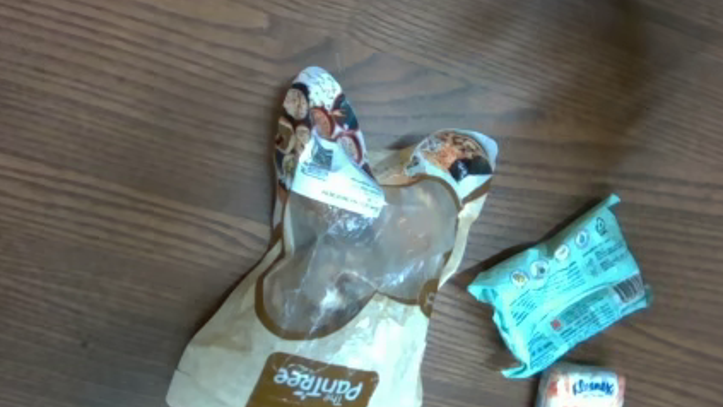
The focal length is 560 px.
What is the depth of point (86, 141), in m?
0.32
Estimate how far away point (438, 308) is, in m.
0.36
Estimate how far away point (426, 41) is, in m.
0.35
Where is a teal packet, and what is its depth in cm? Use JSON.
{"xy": [564, 288], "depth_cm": 35.1}
